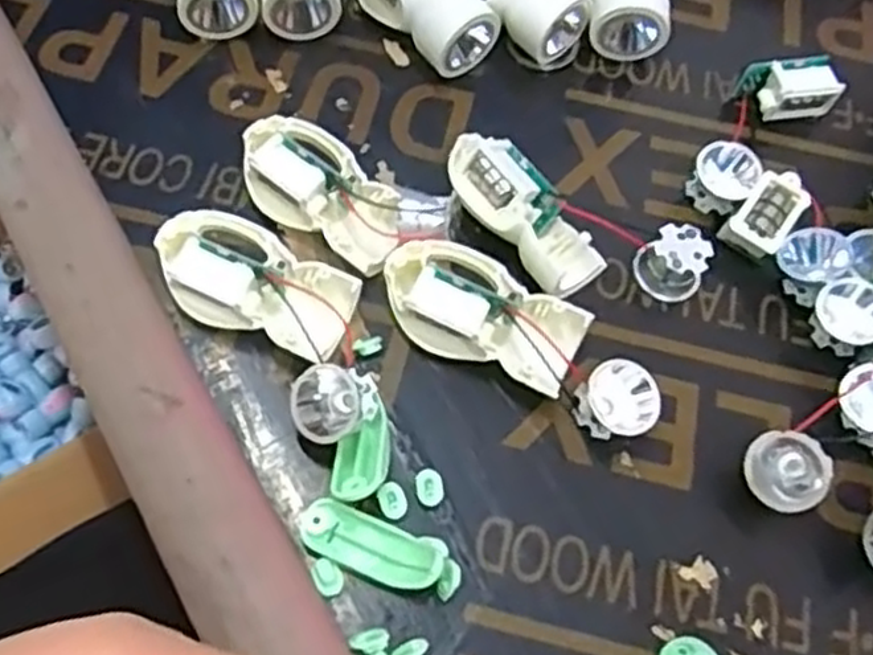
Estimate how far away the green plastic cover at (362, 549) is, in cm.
25.8
